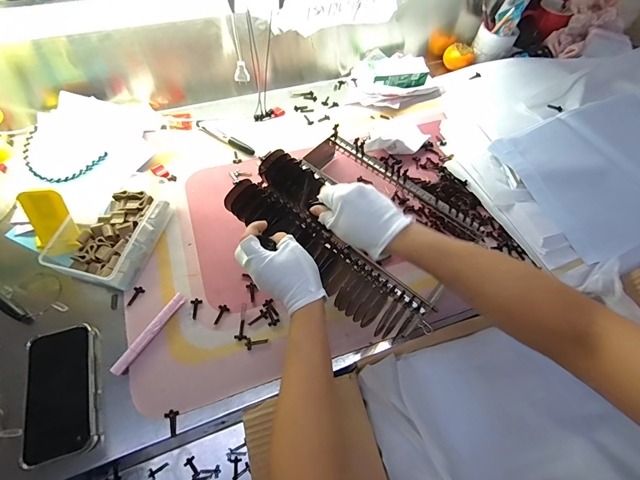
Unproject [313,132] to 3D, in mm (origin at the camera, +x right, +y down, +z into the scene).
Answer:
(-13, -221, 694)

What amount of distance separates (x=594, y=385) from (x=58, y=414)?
23.75 inches

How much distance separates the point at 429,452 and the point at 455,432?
0.305 ft

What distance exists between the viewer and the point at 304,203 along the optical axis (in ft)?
1.543

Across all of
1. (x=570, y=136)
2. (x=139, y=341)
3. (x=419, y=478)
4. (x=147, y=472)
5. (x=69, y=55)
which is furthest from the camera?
(x=570, y=136)

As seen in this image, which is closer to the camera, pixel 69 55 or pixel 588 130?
pixel 69 55

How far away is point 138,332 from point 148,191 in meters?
0.241

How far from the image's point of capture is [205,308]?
1.600 ft

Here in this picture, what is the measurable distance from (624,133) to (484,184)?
0.329 m

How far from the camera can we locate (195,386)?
1.446ft

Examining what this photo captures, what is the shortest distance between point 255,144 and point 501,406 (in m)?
0.600

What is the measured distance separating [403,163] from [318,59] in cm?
38.3

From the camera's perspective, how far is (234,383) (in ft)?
1.469

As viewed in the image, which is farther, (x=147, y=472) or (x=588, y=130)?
(x=588, y=130)

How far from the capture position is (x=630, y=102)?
0.742 m

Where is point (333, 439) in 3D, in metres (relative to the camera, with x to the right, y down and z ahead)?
(0.014, 0.203, 0.345)

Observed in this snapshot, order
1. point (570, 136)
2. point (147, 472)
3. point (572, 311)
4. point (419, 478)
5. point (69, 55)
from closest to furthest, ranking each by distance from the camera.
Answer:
point (572, 311) < point (419, 478) < point (147, 472) < point (69, 55) < point (570, 136)

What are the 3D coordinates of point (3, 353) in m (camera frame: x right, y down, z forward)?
(-0.424, 0.152, 0.455)

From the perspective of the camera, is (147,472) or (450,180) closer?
(147,472)

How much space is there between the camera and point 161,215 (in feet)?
1.779

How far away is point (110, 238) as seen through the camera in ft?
1.686

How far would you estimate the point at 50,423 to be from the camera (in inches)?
16.61

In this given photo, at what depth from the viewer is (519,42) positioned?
2.649 ft
